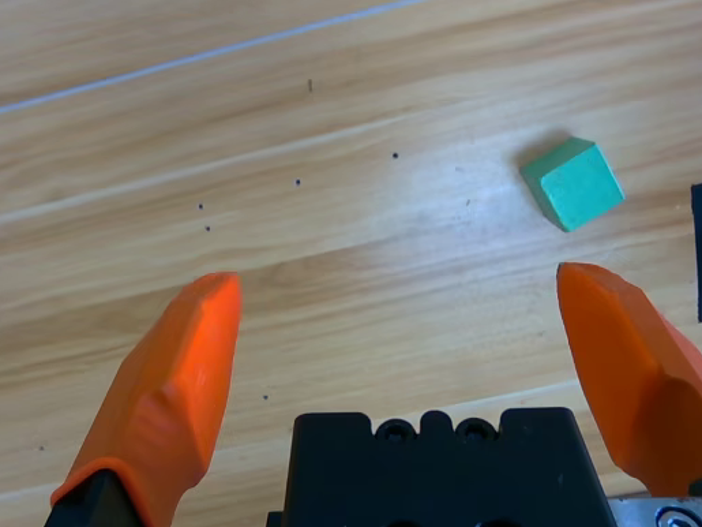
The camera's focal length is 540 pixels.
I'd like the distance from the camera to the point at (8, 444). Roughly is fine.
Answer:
440 mm.
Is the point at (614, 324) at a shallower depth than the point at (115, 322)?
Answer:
Yes.
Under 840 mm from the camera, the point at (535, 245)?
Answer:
Yes.
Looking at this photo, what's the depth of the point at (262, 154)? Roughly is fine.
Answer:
359 mm.
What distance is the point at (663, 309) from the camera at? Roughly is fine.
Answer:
378 mm.
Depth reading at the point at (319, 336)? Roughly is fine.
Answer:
398 mm.
